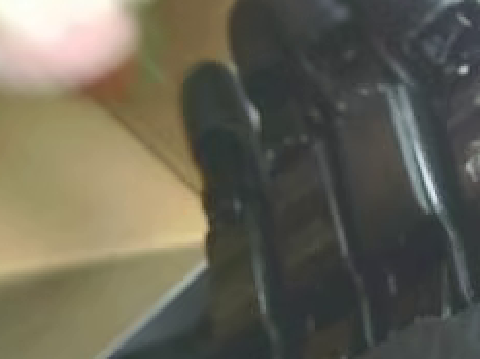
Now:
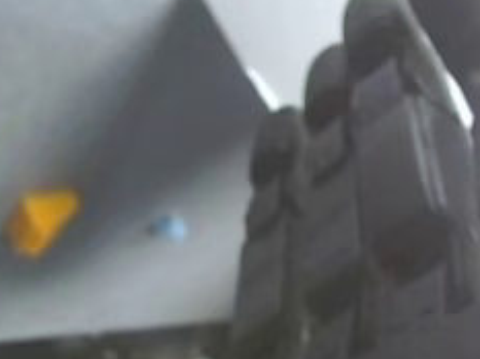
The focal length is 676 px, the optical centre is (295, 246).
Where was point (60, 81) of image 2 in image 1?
out of view
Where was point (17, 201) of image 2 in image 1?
out of view
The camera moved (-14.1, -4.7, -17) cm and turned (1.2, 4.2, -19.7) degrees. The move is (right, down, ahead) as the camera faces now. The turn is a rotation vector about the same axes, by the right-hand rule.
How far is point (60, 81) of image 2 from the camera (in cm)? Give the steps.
Match in image 1: out of view, so can't triangulate
Depth by eye ~ 30.2 cm
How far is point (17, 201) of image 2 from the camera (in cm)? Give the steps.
Match in image 1: out of view, so can't triangulate
Depth by eye ~ 37.4 cm
